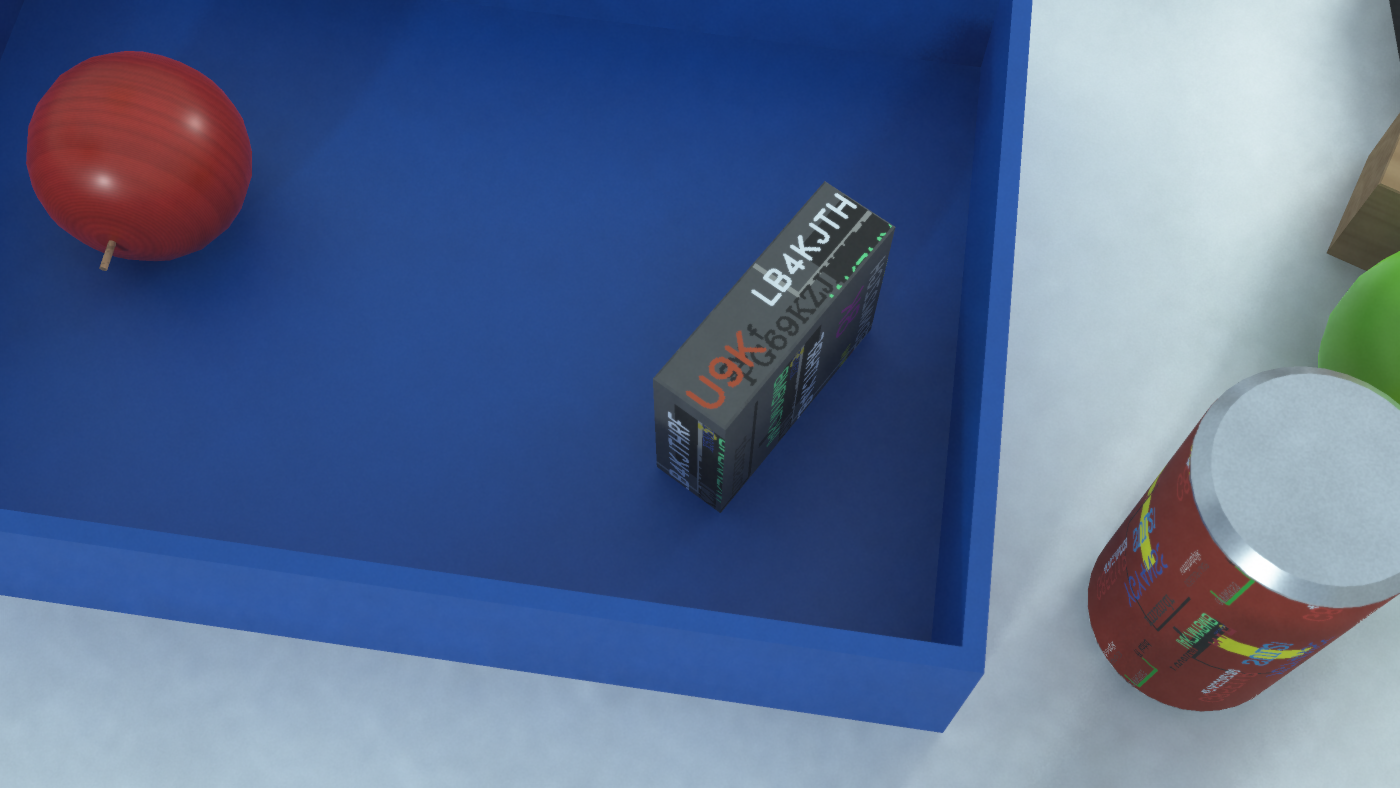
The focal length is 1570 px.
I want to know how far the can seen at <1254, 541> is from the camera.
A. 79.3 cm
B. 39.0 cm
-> B
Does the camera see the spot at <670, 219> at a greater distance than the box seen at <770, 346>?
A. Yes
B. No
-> A
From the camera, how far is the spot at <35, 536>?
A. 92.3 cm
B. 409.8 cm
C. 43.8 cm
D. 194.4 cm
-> C
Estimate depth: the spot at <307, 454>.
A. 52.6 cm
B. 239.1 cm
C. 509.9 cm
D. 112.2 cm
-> A
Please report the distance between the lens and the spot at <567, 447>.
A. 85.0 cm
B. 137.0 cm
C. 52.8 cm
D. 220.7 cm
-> C
